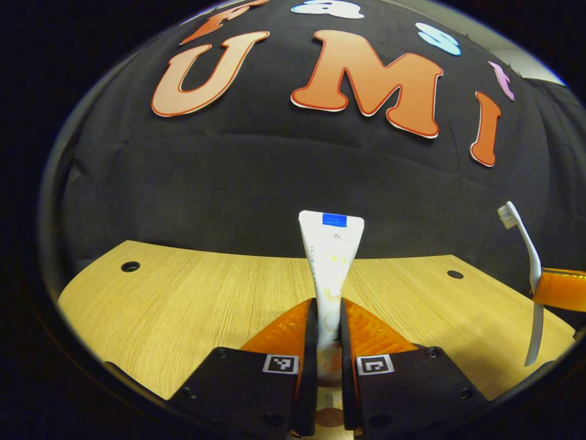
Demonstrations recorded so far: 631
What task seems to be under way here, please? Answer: Possibly putting toothpaste on a toothbrush.
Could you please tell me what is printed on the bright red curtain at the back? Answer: The curtain is actually black, with letters on it.
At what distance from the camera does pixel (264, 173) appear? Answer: about 15.0 inches
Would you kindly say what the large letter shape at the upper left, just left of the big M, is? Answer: It is an orange letter U.
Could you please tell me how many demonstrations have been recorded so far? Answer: 631 demonstrations
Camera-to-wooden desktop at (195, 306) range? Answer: about 11.0 inches
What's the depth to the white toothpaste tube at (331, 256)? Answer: about 5.2 inches
